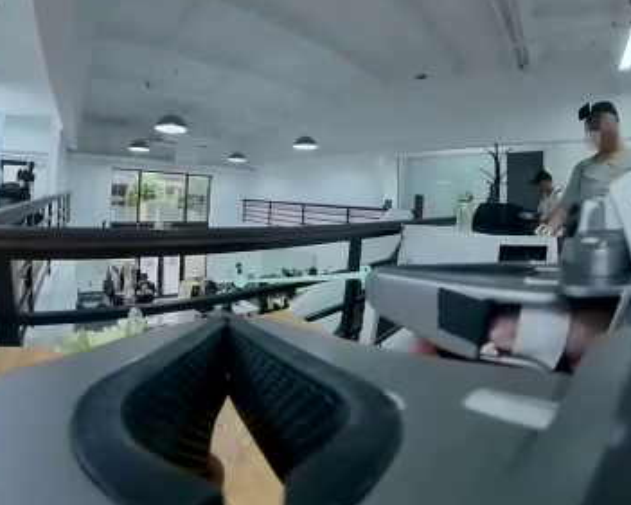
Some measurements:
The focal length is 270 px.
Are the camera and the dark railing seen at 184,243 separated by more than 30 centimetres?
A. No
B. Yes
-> B
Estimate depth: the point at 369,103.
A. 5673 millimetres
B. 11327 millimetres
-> A
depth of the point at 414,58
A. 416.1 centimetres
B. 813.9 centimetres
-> A
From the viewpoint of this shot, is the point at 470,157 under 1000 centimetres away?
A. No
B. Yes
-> B
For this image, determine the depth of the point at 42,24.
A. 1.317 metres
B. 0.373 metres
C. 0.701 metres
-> C
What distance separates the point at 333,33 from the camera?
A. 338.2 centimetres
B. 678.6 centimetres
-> A
